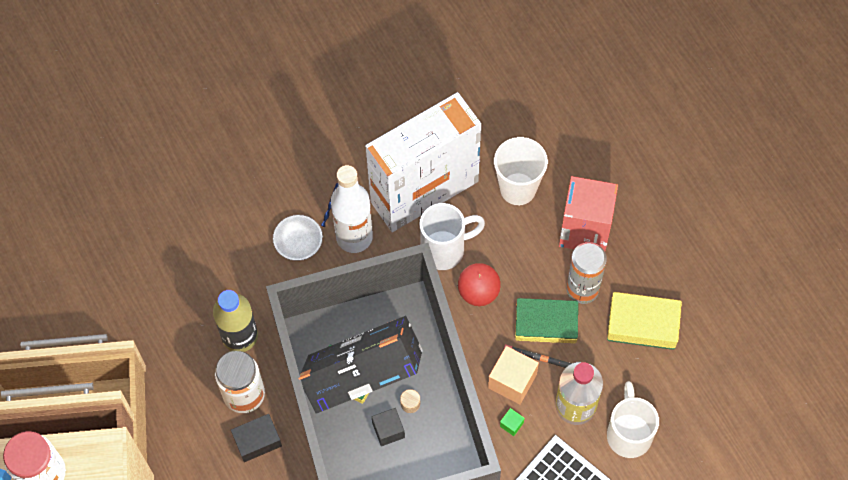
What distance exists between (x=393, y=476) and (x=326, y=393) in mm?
175

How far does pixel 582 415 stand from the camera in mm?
2550

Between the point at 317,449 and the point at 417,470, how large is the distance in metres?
0.187

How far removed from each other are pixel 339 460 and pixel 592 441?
39.3cm

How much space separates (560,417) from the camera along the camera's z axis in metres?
2.597

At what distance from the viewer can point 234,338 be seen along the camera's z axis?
258.7 centimetres

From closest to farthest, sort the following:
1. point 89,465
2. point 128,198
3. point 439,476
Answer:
1. point 89,465
2. point 439,476
3. point 128,198

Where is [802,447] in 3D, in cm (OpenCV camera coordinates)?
(58.5, 32.1, 257.5)

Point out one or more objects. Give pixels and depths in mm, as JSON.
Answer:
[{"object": "bottle", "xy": [578, 393], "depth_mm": 2483}]

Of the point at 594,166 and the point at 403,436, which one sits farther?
the point at 594,166

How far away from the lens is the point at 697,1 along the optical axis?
9.506ft

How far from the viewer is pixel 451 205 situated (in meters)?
2.629

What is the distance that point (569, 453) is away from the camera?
2557 mm

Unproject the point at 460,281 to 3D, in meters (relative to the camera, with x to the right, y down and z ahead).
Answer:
(0.058, 0.066, 2.640)

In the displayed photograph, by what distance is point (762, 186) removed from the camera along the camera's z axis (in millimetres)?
2754

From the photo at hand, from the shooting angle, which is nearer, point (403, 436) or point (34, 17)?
point (403, 436)

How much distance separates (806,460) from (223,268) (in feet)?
3.183

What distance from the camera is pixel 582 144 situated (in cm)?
278.8
